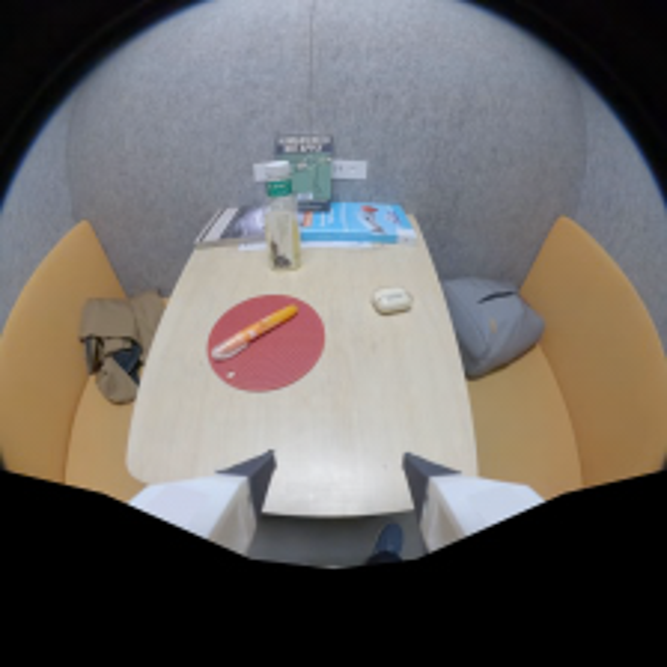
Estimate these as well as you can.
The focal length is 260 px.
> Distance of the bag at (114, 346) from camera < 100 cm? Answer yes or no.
yes
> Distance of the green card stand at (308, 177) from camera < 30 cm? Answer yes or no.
no
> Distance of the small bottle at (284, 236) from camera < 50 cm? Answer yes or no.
yes
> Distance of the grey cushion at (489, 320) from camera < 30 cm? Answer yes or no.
no
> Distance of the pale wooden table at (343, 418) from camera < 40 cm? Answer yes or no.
yes
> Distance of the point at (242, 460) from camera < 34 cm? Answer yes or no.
yes
